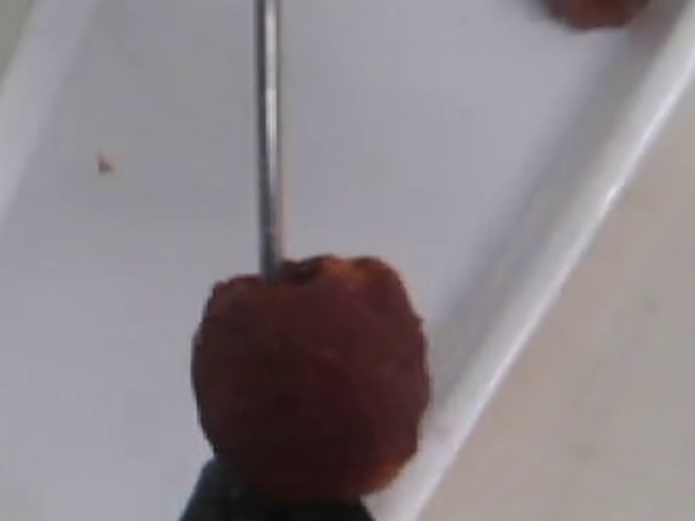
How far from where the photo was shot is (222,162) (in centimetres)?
26.1

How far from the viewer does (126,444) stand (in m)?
0.269

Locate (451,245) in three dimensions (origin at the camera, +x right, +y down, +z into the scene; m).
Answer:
(0.022, -0.003, 0.219)

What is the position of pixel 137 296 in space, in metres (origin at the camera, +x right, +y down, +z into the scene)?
(-0.057, 0.010, 0.274)

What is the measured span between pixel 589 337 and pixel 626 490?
0.093 feet

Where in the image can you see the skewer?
[264,38]

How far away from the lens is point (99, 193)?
0.949 ft

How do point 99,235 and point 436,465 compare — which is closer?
point 436,465

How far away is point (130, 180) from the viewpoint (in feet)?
0.925

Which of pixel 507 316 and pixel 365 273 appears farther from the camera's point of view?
pixel 507 316

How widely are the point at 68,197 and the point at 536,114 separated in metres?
0.148

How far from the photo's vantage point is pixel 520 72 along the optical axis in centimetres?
21.5

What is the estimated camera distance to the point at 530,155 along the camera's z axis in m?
0.210

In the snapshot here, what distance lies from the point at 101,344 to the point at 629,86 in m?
0.155

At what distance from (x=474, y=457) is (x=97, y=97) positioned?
0.514 ft

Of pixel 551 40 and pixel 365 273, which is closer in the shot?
pixel 365 273

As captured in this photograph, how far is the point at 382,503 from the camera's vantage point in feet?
0.699

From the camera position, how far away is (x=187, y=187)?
0.268 meters
